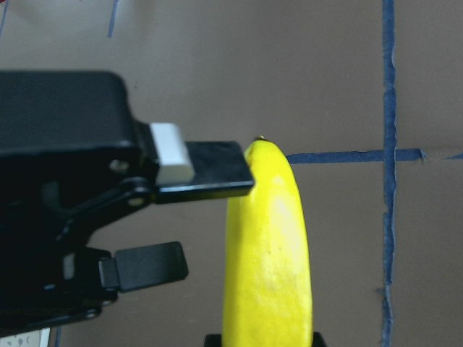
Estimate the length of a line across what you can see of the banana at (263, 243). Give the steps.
Real span: about 3.0 cm
Opposite edges: (226, 243), (307, 243)
Apparent span = 307 - 226 = 81 px
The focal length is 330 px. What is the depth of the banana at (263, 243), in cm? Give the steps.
Distance from the camera = focal length * real span / apparent span = 330 * 3.0 / 81 = 12.2 cm
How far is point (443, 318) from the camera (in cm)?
23.8
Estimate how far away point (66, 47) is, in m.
0.580
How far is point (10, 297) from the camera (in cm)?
11.9
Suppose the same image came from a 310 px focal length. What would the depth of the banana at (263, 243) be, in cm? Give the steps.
Distance from the camera = focal length * real span / apparent span = 310 * 3.0 / 81 = 11.5 cm
